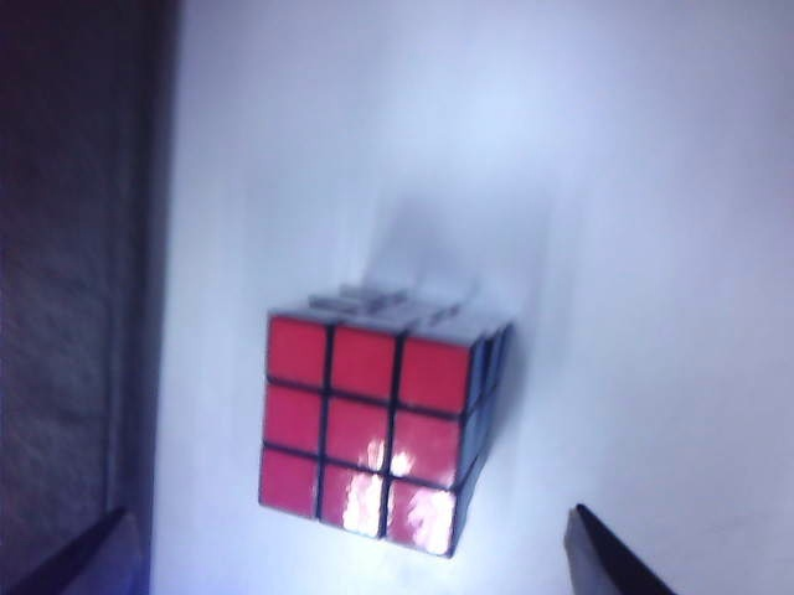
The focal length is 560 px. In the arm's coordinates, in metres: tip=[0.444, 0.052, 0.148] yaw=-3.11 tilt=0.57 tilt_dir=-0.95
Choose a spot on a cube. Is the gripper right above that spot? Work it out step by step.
Cube: at (385, 377)
Spot straight below the gripper: (434, 430)
Error right in the image: about -0.013 m
Error up in the image: about 0.012 m
Image right, in the arm's axes = (cos(yaw), sin(yaw)) = (cos(-3.11), sin(-3.11)) = (-1.000, -0.032)
Image up, in the arm's axes = (-sin(yaw), cos(yaw)) = (0.032, -1.000)
Move = error right * image right + error up * image up = -0.013 * (-1.000, -0.032) + 0.012 * (0.032, -1.000) = (0.013, -0.012) m
Target = tip + move = (0.444, 0.052) + (0.013, -0.012) = (0.457, 0.040) m
Distance to move = sqrt(0.013^2 + (-0.012)^2) = 0.018 m
Lined up (within 0.02 m)? 0.018 < 0.02, so yes
